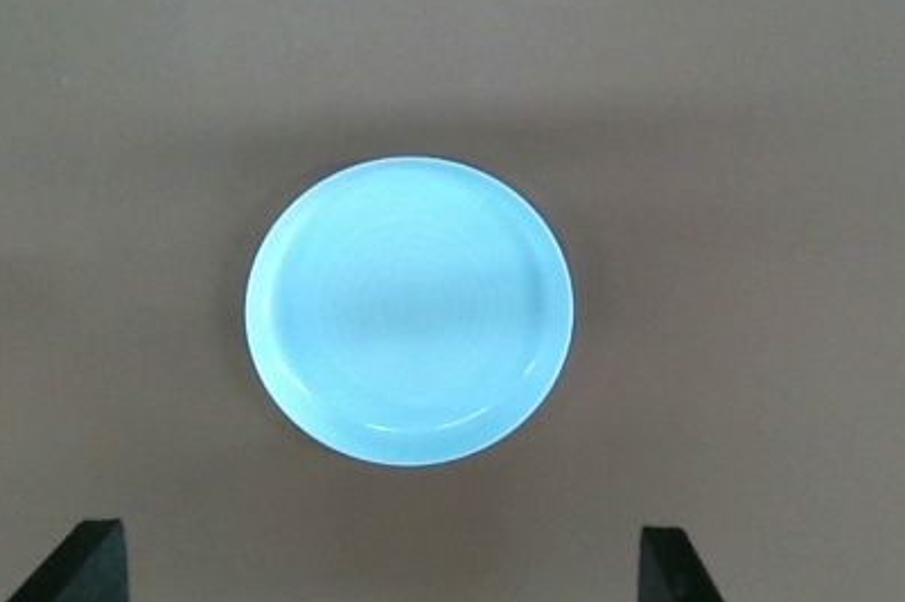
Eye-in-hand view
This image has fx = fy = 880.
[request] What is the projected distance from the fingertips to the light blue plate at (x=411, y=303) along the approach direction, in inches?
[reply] ~13.7 in
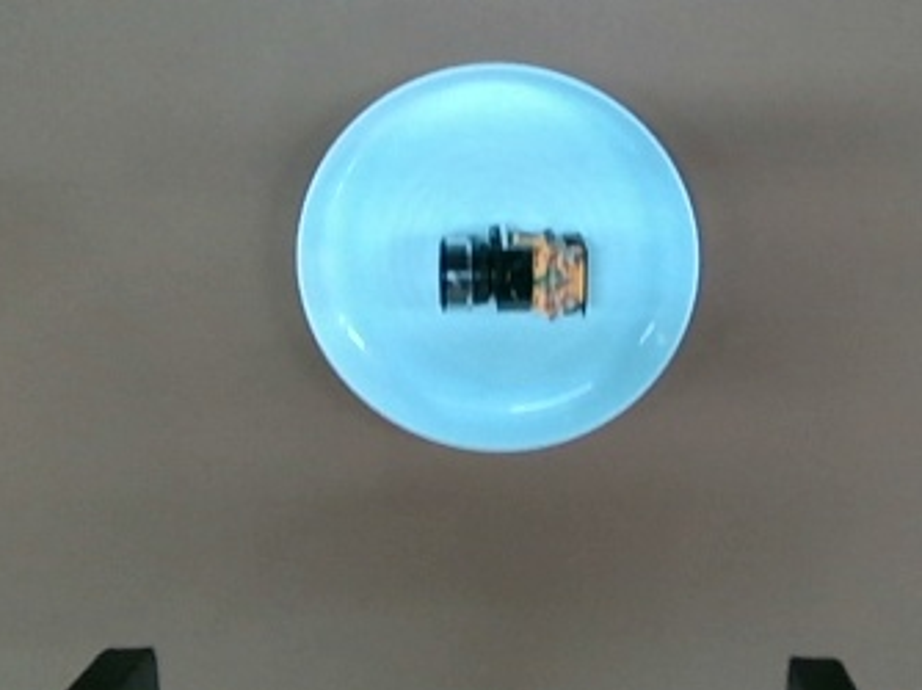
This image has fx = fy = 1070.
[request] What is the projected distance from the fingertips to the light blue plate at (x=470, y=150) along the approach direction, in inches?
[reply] ~13.6 in
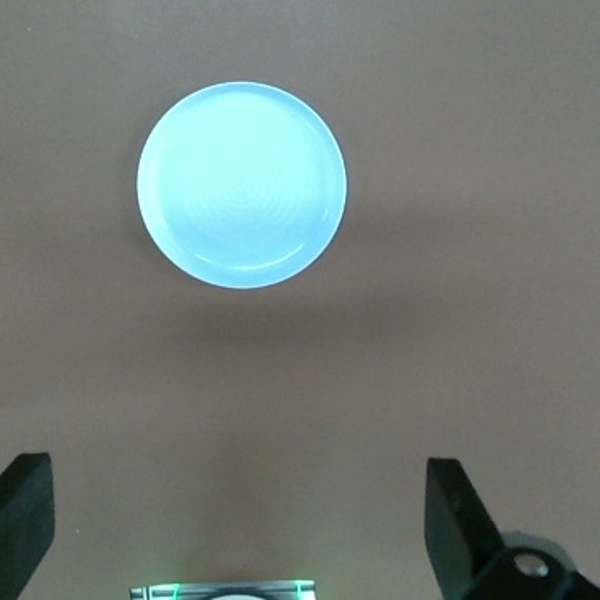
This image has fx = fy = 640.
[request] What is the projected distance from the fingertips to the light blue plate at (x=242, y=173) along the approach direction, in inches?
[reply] ~16.8 in
